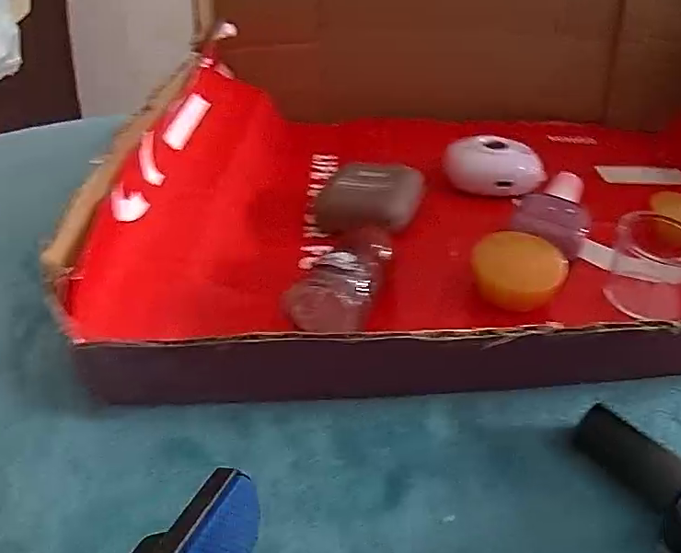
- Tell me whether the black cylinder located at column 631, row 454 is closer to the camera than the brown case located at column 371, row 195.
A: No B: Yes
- B
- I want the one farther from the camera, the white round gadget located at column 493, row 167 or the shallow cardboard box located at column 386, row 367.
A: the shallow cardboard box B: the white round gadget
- B
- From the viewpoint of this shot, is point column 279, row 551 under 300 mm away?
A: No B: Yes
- B
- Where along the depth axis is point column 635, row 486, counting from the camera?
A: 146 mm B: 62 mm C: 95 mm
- A
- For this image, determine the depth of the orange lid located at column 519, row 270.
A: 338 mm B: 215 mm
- B
